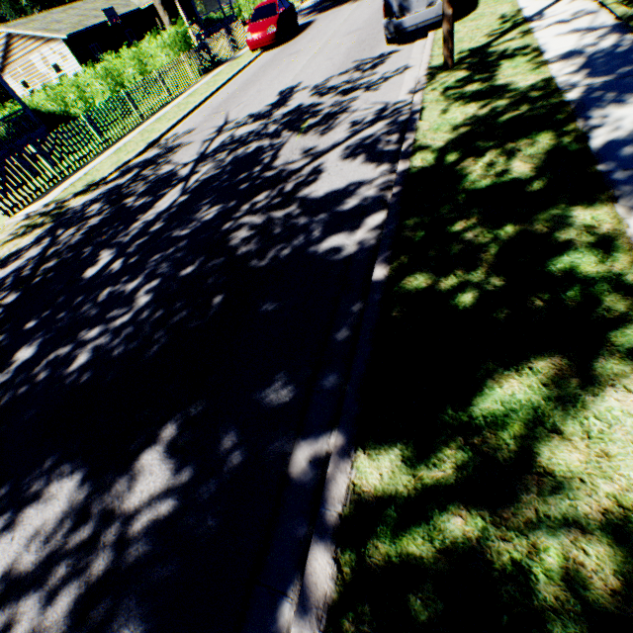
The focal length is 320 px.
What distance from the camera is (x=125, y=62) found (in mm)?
17641

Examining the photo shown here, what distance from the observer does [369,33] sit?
1162 centimetres

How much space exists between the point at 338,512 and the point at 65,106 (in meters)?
29.6

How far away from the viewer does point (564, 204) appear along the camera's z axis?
3066mm

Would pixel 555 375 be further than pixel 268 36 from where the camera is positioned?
No

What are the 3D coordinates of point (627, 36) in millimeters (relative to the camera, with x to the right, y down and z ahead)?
(4830, -4354, 4914)

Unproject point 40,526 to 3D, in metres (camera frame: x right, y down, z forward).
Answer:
(-2.36, 1.80, 2.71)

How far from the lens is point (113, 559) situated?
2.35 meters

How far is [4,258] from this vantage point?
7738mm

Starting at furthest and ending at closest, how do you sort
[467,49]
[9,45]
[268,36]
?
[9,45] > [268,36] > [467,49]

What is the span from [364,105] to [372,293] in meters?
5.83

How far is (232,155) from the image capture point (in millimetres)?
7434

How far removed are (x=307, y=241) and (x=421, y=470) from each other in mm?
3077

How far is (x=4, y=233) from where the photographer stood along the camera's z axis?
9.25m

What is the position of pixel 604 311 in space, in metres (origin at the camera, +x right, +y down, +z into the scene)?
(2.08, -0.04, 2.28)

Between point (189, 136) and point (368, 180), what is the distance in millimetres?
8005

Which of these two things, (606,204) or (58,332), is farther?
(58,332)

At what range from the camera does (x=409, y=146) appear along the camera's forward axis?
4.79m

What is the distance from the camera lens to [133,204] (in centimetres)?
742

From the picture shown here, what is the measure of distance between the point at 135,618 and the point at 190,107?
50.4 ft

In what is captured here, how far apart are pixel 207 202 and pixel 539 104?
555 centimetres

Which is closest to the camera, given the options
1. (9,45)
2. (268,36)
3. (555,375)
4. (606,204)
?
(555,375)
